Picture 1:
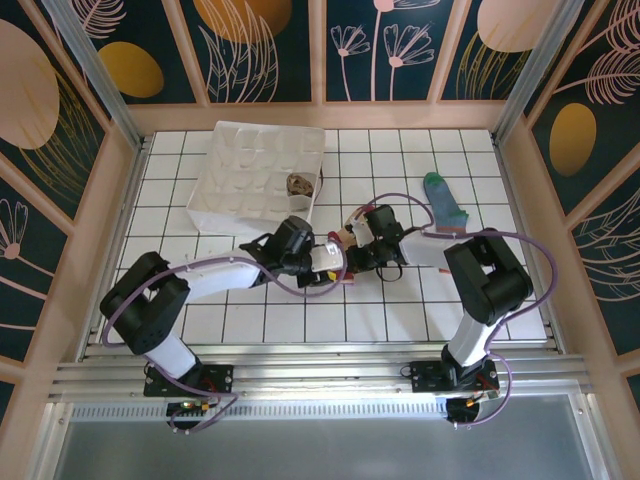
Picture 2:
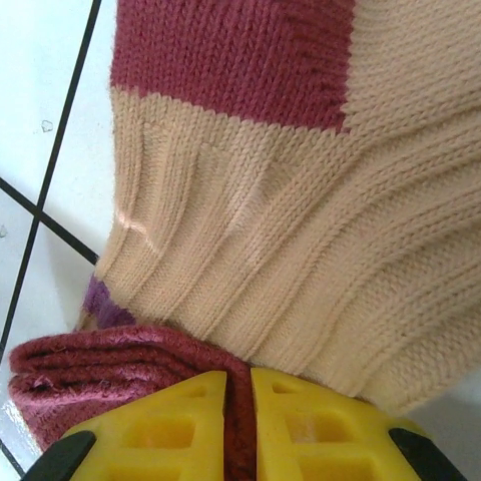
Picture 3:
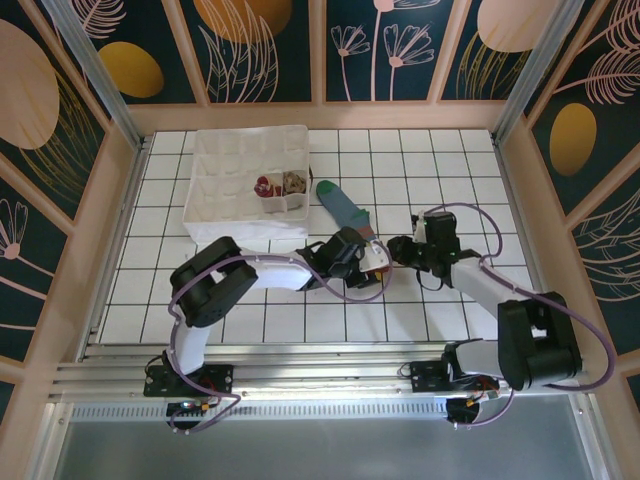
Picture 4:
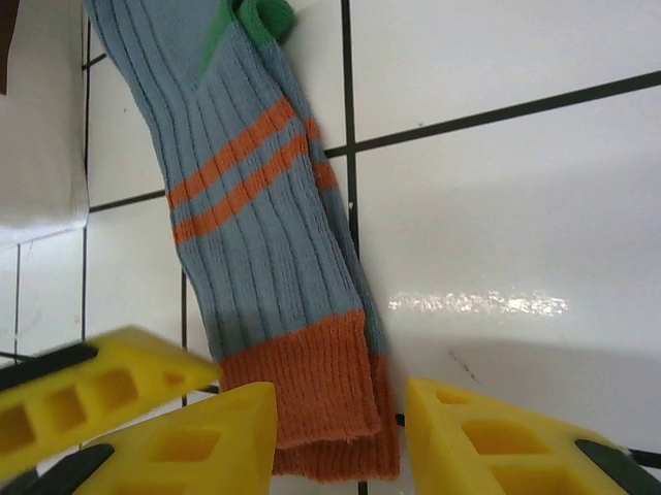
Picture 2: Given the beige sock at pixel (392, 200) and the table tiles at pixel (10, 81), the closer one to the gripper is the beige sock.
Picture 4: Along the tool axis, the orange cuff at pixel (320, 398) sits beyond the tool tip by 4.1 cm.
